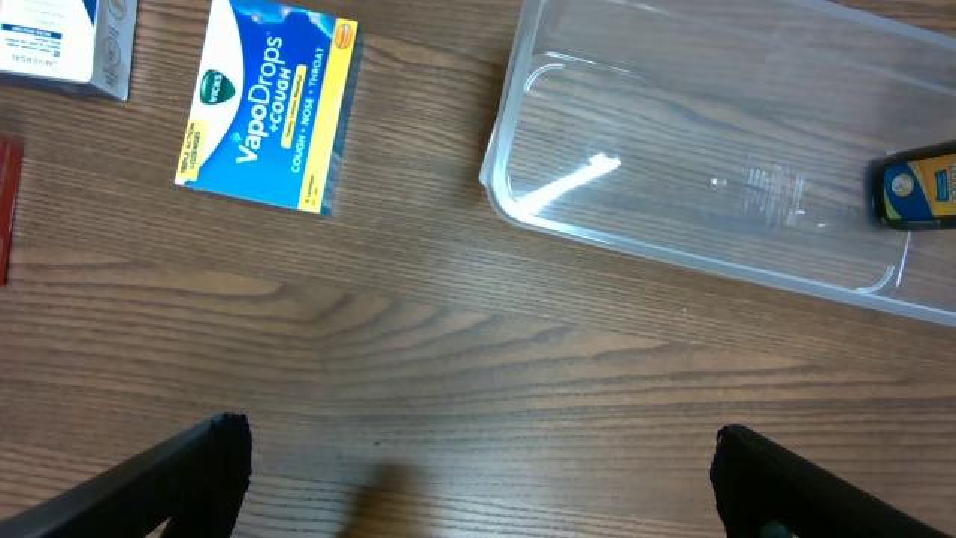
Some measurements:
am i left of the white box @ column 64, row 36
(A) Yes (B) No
(B) No
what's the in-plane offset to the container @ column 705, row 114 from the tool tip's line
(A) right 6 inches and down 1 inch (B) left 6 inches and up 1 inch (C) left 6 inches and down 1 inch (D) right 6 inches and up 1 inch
(D) right 6 inches and up 1 inch
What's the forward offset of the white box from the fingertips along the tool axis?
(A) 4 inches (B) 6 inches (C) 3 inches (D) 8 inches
(D) 8 inches
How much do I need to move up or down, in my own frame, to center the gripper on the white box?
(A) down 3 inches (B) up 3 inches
(B) up 3 inches
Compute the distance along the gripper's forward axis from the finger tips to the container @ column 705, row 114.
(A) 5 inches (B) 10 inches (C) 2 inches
(B) 10 inches
